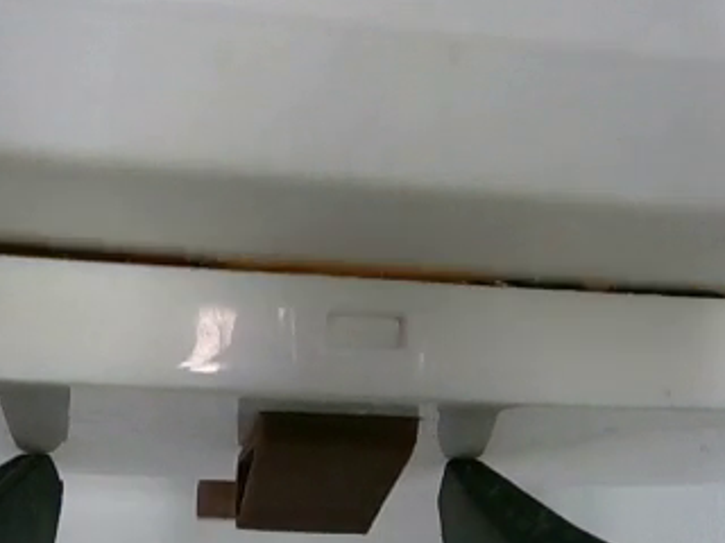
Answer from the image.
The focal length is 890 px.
In three-dimensional space, how far apart are the surface at (495, 118) and the surface at (21, 216)?
A. 23.1cm
B. 5.4cm
C. 11.1cm
D. 2.6cm
B
how far is the surface at (137, 234) from the surface at (266, 78) in real life
A. 4.4cm
B. 1.1cm
C. 0.6cm
D. 2.2cm
D
depth of the surface at (21, 216)
A. 4.5cm
B. 9.6cm
B
distance from the surface at (1, 532) to the surface at (130, 161)?
A. 5.9cm
B. 12.8cm
A
